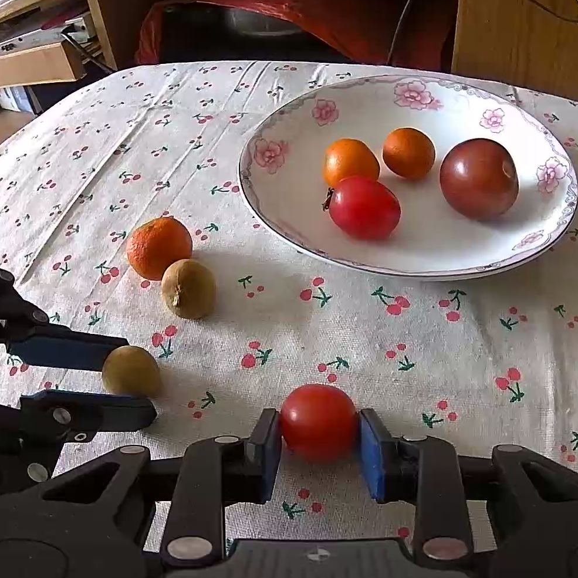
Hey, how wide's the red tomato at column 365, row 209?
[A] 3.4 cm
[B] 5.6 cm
A
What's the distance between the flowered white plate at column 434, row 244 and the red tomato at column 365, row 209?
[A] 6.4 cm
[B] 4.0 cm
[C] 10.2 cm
B
